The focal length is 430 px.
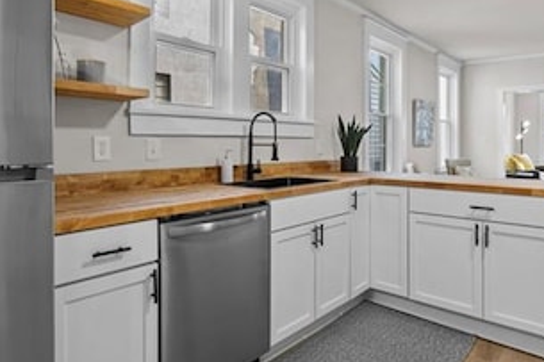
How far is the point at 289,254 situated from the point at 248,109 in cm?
106

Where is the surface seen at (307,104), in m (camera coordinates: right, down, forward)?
(0.29, -0.62, 3.36)

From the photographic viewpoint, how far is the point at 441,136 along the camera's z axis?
256 inches

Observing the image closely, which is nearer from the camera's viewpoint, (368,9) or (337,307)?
(337,307)

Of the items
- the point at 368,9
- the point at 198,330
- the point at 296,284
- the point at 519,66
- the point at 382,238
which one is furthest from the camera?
the point at 519,66

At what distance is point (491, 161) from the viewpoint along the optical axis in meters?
6.79

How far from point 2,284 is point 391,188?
89.1 inches

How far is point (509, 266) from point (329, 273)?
990 mm

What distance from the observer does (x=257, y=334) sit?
6.99 ft

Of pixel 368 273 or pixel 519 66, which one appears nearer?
pixel 368 273

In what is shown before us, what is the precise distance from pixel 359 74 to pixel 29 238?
3409 millimetres

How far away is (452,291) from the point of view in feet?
8.55

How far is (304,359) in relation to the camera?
2349mm

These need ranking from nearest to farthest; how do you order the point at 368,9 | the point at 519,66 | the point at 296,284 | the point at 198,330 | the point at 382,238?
1. the point at 198,330
2. the point at 296,284
3. the point at 382,238
4. the point at 368,9
5. the point at 519,66

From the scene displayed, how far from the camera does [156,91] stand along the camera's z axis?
2.41 metres

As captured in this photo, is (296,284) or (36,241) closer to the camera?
(36,241)

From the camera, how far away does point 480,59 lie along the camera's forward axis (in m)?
6.69

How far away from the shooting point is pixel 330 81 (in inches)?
143

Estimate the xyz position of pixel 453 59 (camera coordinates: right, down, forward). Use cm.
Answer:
(288, -193, 655)

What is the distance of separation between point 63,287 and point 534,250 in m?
2.22

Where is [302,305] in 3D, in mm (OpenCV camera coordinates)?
(175, 669, 2419)

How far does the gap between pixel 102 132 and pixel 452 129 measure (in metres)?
5.99

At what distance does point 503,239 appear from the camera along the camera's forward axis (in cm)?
237
